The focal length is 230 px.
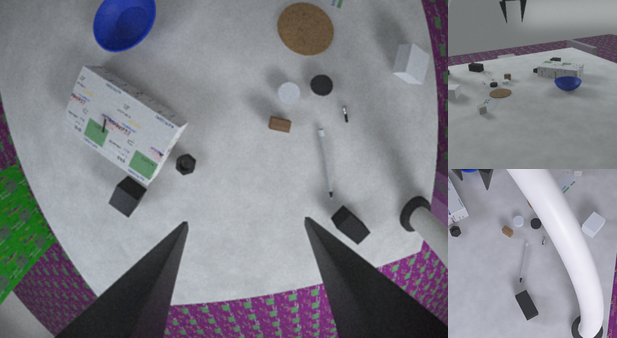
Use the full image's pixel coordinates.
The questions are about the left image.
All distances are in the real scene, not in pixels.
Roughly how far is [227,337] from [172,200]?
2.369 m

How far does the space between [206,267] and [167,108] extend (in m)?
0.353

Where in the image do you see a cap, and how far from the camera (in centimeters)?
(288,92), 34.3 centimeters

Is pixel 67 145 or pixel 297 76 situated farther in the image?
pixel 67 145

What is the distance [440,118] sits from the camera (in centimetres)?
110.7

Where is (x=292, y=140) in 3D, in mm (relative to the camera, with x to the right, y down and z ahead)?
(117, -50, 384)

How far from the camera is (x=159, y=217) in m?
0.459

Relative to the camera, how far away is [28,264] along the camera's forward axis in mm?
1356

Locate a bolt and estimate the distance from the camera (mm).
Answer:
(345, 113), 351 mm

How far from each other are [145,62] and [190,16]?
0.352 ft

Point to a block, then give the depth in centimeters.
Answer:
(279, 124), 34.9 centimeters

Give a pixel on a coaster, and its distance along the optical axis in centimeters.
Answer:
(305,28), 31.4 centimeters

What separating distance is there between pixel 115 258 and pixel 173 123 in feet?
1.301

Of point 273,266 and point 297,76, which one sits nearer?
point 297,76

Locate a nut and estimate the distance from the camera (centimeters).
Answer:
(182, 168), 41.0 centimeters

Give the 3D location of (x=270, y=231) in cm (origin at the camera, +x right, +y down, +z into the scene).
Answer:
(9.4, 12.5, 44.9)

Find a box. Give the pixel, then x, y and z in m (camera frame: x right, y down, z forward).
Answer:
(126, 124), at (-0.155, -0.072, 0.341)

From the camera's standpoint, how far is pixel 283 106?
36.6cm

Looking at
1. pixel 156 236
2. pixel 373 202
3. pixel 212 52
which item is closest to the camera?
pixel 212 52

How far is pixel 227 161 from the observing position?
1.335ft

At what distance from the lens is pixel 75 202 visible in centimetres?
46.8

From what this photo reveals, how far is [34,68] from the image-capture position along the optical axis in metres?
0.365

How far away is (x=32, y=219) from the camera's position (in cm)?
155.1
